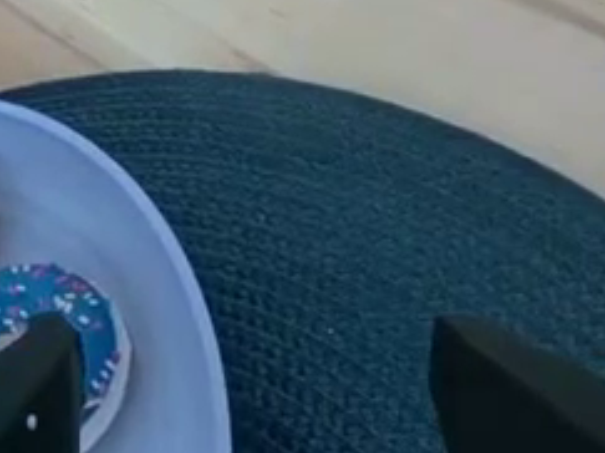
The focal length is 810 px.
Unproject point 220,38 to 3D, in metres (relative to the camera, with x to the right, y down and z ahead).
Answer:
(-0.024, -0.053, 0.226)

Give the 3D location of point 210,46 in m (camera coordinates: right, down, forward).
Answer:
(-0.026, -0.051, 0.225)

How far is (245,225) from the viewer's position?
0.197 meters

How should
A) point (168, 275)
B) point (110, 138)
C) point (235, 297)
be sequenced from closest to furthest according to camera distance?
point (168, 275)
point (235, 297)
point (110, 138)

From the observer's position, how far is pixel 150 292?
0.176m

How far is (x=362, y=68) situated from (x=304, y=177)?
0.117 ft

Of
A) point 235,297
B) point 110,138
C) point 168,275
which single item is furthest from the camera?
point 110,138

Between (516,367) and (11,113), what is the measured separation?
0.145 metres

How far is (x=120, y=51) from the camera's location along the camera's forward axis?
23.1cm

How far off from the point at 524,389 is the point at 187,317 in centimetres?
8.9

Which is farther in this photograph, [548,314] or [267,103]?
[267,103]

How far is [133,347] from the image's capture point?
0.584 ft

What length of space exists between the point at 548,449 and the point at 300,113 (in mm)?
135

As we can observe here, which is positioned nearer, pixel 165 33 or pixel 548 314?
pixel 548 314

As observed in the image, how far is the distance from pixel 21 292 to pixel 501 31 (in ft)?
0.439

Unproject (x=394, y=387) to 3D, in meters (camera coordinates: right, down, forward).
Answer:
(0.018, 0.033, 0.175)

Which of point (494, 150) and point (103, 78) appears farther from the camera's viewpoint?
point (103, 78)

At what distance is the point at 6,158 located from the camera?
19.8 cm

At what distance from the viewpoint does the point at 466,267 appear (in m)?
0.184

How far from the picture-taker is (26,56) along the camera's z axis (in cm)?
23.6

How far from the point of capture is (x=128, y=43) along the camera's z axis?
0.231 metres

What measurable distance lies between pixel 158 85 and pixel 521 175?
0.315 ft

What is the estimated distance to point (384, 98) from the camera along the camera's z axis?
8.21 inches
